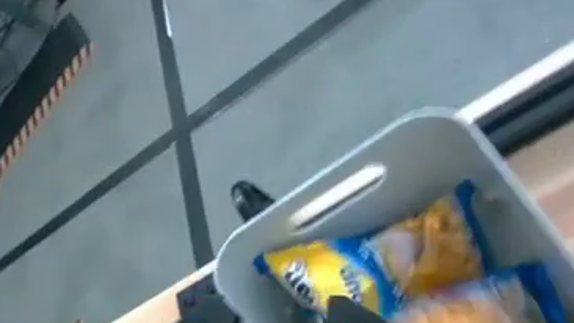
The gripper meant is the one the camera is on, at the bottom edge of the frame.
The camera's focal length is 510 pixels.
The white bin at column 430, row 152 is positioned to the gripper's right.
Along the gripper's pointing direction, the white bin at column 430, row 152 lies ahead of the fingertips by 12.9 cm.
